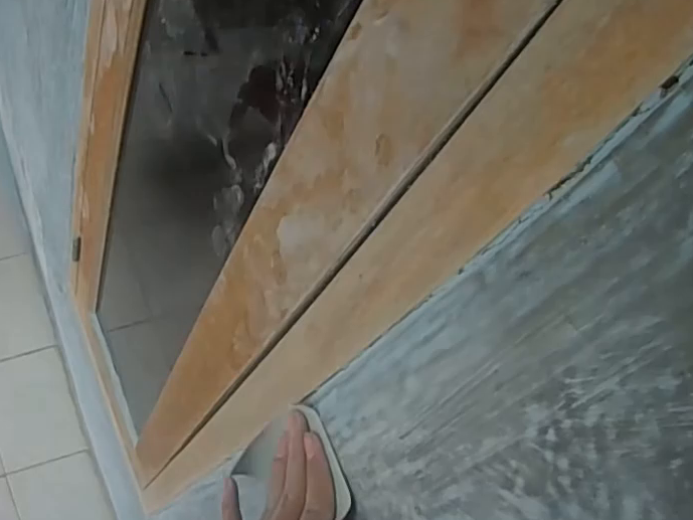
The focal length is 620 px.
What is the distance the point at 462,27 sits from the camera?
217mm

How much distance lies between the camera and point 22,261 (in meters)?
1.605

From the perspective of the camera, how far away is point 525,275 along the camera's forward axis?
221mm

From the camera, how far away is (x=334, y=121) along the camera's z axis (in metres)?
0.297

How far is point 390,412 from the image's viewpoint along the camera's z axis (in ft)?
1.012

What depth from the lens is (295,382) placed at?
1.297 feet

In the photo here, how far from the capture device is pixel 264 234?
1.272ft

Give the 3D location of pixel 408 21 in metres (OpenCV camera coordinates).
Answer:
(0.029, -0.097, 0.239)

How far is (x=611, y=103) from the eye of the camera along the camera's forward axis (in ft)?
0.583

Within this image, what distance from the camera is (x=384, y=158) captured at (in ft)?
0.896
